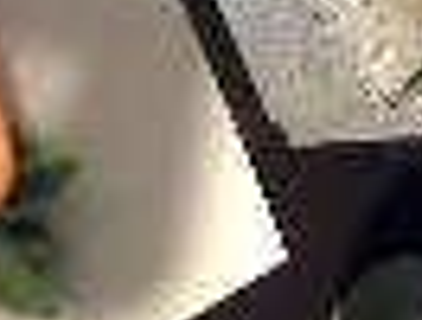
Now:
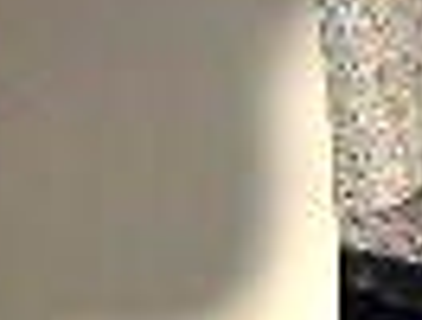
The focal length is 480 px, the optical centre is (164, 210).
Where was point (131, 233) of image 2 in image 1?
[34, 118]
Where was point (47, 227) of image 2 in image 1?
out of view
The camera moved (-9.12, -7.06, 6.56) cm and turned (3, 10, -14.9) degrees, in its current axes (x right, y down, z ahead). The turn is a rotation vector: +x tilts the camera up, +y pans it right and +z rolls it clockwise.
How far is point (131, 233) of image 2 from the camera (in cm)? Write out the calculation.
Same point in image 1: (34, 118)
Lens distortion: small
Without the rotation = (34, 118) rotated by (-3, -10, 14.9) degrees = (-31, 96)
Shift in x = -31 - 131 = -162 px
Pixels from centre = -31 - 164 = -195 px
Depth = (focal length · move right - pixels from centre · move ahead) / shift = (480 · (-9.12) - (-195) · 6.56) / (-162) = (-4377.6 - (-1279.2)) / (-162) = -3098.4 / (-162) = 19.1 cm
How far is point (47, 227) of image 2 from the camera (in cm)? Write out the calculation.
Same point in image 1: out of view, so can't triangulate
Depth by eye ≈ 17.0 cm
